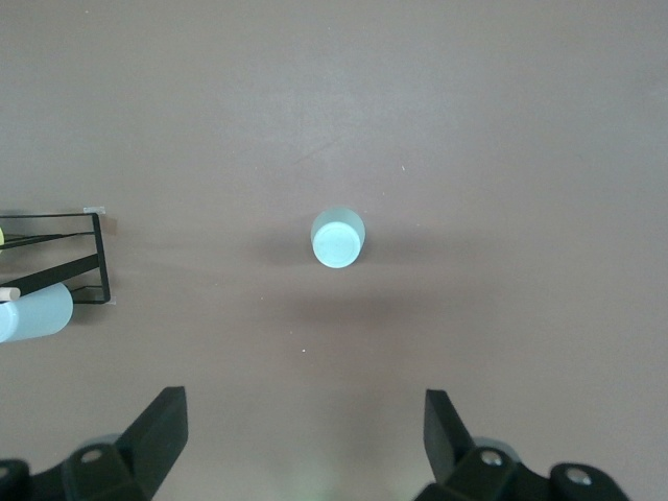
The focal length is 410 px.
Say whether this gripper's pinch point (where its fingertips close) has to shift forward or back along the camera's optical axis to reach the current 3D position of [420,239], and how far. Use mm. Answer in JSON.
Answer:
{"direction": "forward", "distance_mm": 399}

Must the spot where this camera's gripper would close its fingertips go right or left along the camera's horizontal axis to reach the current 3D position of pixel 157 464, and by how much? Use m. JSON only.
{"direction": "left", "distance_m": 0.045}

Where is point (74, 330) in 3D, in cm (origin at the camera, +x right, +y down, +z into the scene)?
(-39.4, 11.8, 60.2)

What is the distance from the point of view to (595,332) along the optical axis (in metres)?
0.584

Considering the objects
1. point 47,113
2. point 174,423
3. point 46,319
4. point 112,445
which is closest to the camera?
point 112,445

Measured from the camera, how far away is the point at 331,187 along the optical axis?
55.0 cm

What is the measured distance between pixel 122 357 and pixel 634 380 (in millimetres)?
771

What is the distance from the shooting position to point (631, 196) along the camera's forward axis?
54.3cm

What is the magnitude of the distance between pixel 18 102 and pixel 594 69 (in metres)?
0.755

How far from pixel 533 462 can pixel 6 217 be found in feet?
2.847

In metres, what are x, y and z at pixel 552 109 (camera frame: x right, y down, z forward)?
(0.281, -0.186, 0.521)

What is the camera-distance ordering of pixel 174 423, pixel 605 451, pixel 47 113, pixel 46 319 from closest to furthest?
pixel 174 423, pixel 46 319, pixel 47 113, pixel 605 451

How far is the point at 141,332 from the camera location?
1.969 ft

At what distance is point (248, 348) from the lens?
60.2 cm

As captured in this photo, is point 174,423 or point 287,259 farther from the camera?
point 287,259

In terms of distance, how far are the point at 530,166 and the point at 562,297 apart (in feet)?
0.639

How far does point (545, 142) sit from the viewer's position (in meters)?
0.531

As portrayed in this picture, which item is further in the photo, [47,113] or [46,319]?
[47,113]

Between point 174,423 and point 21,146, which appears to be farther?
point 21,146

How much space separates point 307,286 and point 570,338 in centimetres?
39.2

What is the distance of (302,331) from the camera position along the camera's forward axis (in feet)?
1.951

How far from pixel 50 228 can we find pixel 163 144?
20.6 cm

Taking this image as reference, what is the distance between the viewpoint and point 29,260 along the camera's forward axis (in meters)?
0.578

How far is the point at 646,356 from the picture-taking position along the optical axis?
1.935ft

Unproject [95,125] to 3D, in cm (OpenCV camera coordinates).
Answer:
(-32.5, -17.0, 53.9)

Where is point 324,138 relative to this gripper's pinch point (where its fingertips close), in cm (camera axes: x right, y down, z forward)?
(-0.6, -21.1, 37.3)

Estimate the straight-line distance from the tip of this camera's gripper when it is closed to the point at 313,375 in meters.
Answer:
0.463
